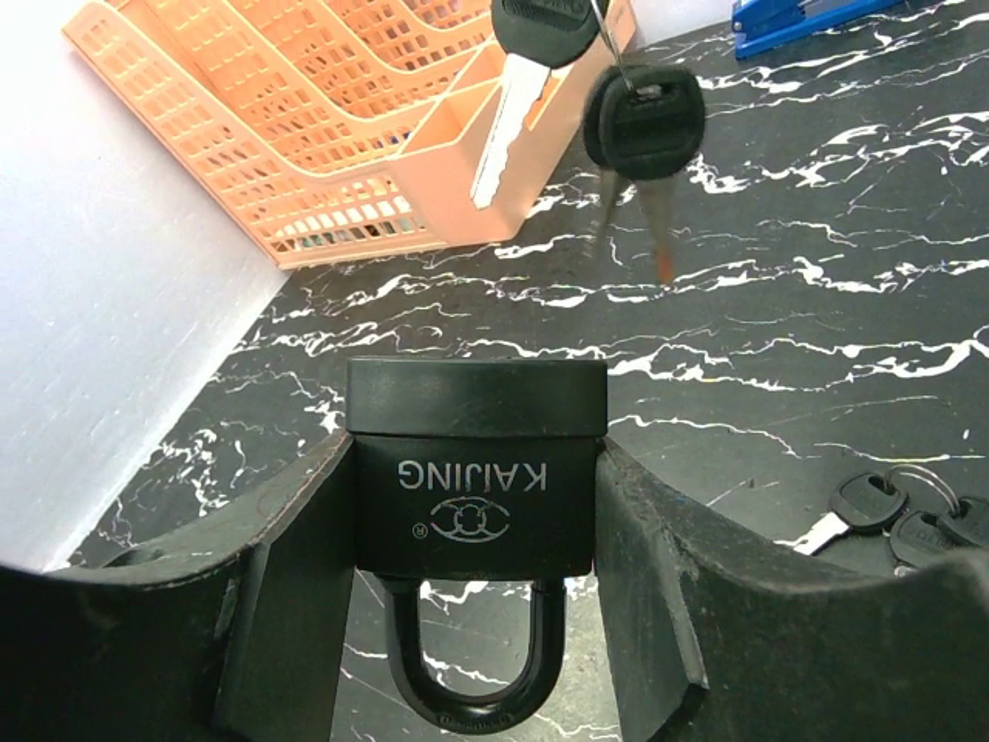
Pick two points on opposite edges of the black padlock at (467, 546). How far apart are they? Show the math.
True size: about 5.0 cm
Opposite edges: (357, 545), (592, 548)
Size in the image = sqrt((592 - 357)^2 + (548 - 545)^2) = 235 px
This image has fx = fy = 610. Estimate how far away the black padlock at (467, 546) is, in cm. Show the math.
Distance from the camera = focal length * true size / size in the image = 610 * 5.0 / 235 = 13.0 cm
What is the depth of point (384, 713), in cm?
26.4
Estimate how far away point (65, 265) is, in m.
0.499
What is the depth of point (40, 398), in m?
0.486
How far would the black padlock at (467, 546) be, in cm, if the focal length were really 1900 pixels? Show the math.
Distance from the camera = focal length * true size / size in the image = 1900 * 5.0 / 235 = 40.4 cm
